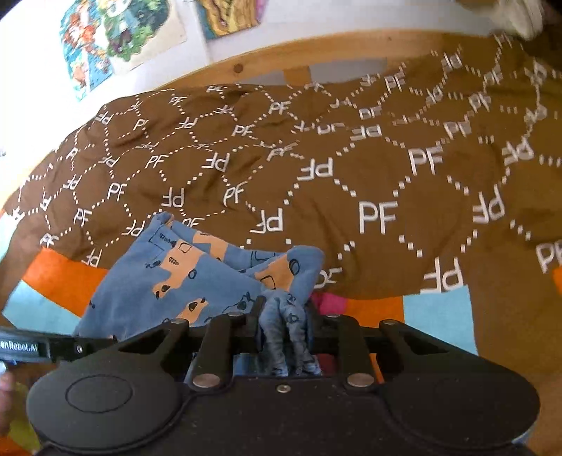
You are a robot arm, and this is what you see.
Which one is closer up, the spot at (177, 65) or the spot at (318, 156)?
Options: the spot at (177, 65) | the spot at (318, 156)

the spot at (318, 156)

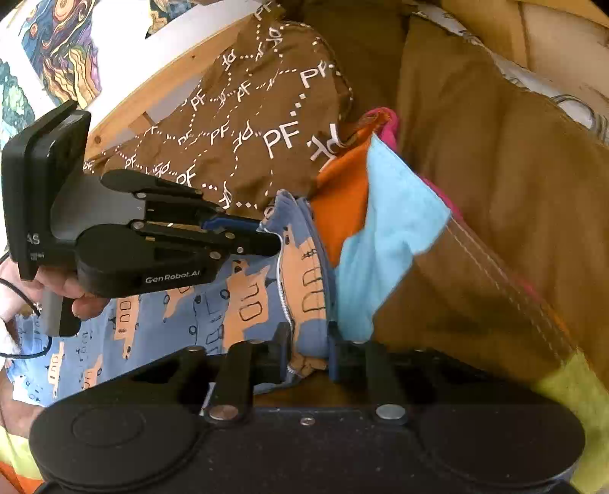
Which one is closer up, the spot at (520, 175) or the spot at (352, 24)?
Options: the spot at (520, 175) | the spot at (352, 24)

the spot at (520, 175)

